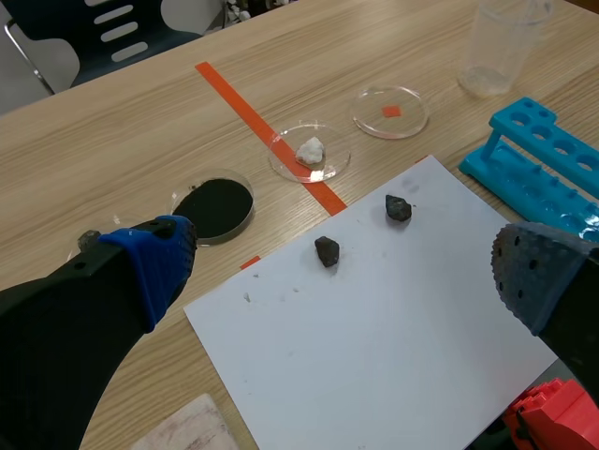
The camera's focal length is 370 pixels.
please estimate depth for pixel (346, 115)
approx. 44.9 cm
What's the z-distance of the white paper sheet near (374, 356) from the camera?
approx. 29.2 cm
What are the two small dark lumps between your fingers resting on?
A white sheet of paper
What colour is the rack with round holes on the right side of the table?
Bright blue
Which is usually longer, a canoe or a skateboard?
A canoe is usually much longer than a skateboard.
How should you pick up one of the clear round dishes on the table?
Gently, by its rim, keeping it level
Can you tell how far pixel (188, 328) is from the camera?
approx. 31.0 cm
